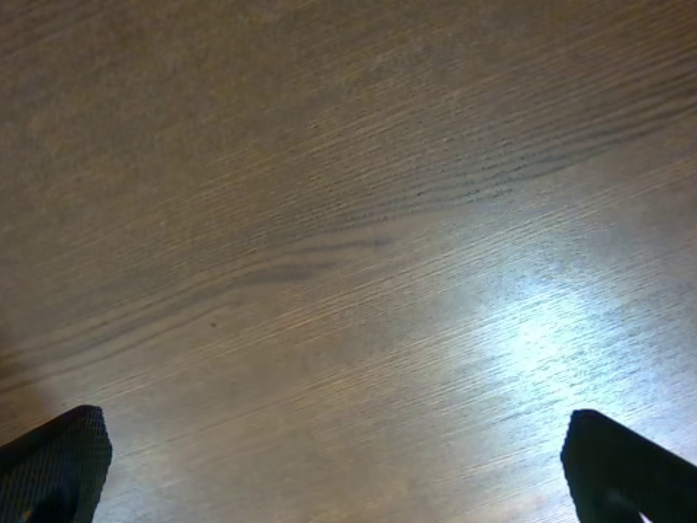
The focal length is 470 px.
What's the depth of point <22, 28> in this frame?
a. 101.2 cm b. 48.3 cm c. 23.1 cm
c.
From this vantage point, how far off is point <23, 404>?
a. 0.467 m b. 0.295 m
b.
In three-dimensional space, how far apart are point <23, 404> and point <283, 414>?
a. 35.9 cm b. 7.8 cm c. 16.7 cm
c.
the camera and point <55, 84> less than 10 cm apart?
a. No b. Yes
a.
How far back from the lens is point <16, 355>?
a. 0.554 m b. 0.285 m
b.
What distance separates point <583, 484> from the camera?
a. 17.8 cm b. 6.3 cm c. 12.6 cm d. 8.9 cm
d.
